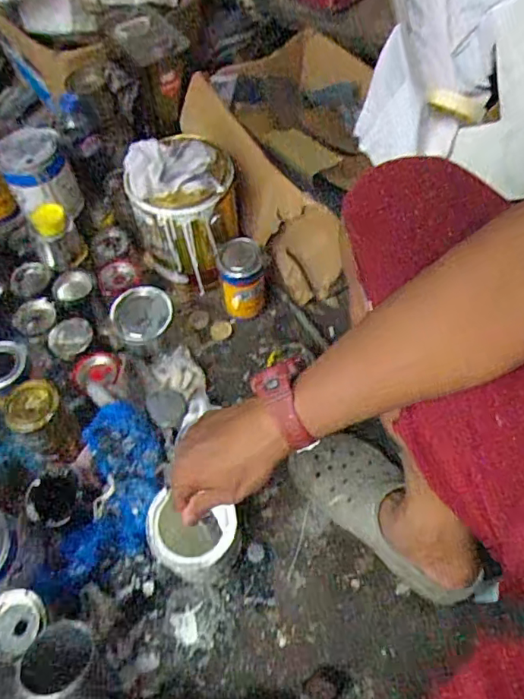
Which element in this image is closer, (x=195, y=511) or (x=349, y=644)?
(x=195, y=511)

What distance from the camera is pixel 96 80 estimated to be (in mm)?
889

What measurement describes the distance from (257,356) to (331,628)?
413mm

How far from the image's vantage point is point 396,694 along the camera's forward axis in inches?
24.50

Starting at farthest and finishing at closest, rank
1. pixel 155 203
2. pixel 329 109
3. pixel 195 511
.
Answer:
pixel 329 109 → pixel 155 203 → pixel 195 511

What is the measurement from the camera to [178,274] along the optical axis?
88.5 cm

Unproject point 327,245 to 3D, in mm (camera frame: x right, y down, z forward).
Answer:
(108, -171, 860)

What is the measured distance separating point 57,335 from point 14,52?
2.195 feet

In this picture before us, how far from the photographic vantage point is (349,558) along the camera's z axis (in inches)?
28.11

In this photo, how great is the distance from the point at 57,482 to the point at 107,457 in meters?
0.073

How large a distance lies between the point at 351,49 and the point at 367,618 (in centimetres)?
102.3

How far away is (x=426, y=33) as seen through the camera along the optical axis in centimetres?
77.1

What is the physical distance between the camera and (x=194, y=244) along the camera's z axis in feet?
2.685

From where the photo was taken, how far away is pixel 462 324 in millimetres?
357

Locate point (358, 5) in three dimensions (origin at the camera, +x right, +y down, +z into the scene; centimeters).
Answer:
(17.7, -63.0, 95.7)

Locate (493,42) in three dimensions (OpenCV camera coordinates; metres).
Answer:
(0.343, -0.456, 0.775)

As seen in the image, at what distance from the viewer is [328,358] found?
16.88 inches

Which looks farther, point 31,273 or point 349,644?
point 31,273

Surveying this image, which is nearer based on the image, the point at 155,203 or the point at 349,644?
the point at 349,644

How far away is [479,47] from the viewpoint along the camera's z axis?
782 mm

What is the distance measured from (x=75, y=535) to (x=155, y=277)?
1.456 feet

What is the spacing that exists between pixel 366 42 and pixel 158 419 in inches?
34.41

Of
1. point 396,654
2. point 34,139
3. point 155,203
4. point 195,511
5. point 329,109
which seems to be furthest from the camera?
point 329,109
